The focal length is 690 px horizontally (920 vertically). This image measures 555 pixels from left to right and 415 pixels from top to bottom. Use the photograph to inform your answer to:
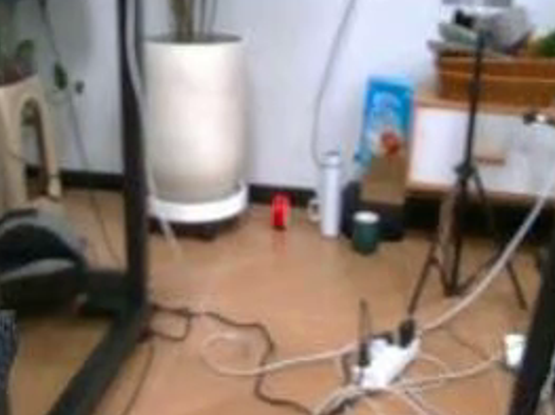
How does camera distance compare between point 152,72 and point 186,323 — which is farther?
point 152,72

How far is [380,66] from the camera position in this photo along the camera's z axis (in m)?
2.539

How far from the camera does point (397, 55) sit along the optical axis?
2524 millimetres

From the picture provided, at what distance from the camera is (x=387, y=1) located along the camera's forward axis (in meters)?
2.498

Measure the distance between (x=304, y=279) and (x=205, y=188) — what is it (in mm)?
430

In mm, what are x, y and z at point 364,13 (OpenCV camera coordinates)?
(301, -505, 2521)

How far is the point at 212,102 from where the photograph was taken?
7.304 feet

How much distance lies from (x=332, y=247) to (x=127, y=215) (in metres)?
0.874

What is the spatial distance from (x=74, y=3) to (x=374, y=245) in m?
1.338

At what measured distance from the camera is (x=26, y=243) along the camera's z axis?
1.589m

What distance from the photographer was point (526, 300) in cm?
201.1

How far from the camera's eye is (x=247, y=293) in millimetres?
1979

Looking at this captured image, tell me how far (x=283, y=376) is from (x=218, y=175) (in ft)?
2.704

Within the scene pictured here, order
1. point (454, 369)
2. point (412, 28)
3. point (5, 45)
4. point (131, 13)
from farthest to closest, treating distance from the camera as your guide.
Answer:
1. point (412, 28)
2. point (5, 45)
3. point (454, 369)
4. point (131, 13)

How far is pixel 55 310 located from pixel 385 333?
0.875 metres

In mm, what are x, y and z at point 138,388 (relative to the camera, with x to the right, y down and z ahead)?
(-316, 308, 1510)

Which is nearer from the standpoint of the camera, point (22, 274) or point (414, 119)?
point (22, 274)

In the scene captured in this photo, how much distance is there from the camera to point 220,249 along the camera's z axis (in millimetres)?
2247

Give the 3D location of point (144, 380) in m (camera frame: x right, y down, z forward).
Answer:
(-0.309, 0.300, 1.546)

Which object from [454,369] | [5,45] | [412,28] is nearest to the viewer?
[454,369]

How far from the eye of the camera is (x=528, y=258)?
225.3 cm

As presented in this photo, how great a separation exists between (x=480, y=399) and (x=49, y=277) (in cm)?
102.5

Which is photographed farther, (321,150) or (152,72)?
(321,150)
